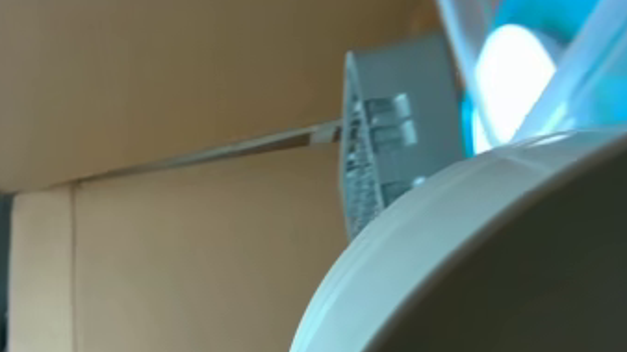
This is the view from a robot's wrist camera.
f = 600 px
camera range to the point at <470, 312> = 13 cm
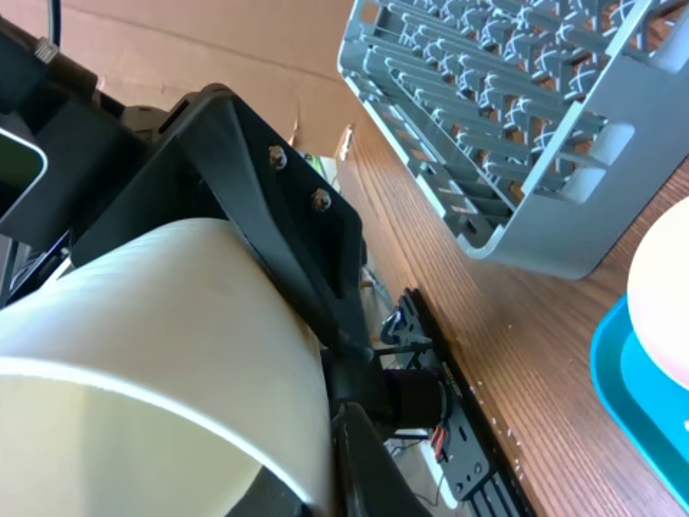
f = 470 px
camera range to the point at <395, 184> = 71 cm
